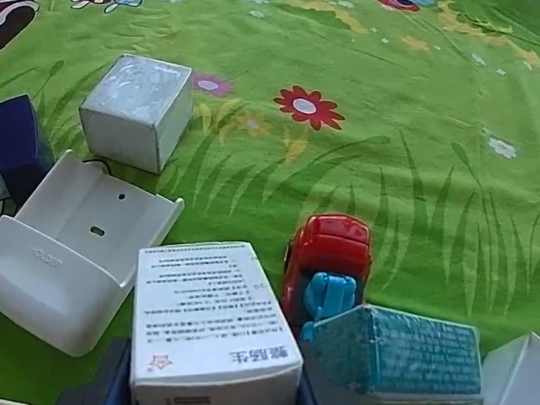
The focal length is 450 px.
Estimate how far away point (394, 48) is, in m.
0.283
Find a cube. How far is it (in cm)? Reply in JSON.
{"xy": [534, 392], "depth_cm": 13.0}
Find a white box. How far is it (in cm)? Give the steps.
Pixel: (215, 356)
Opposite edges: (132, 366), (301, 359)
Span in the image = √((301 − 132)² + (366 − 359)²) = 169 px
True span ≈ 3.8 cm
Depth = focal length × true span ÷ span in the image = 450 × 3.8 ÷ 169 = 10.1 cm
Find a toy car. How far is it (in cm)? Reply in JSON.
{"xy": [330, 243], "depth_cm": 16.4}
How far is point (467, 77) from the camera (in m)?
0.271
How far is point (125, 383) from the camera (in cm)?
9.9
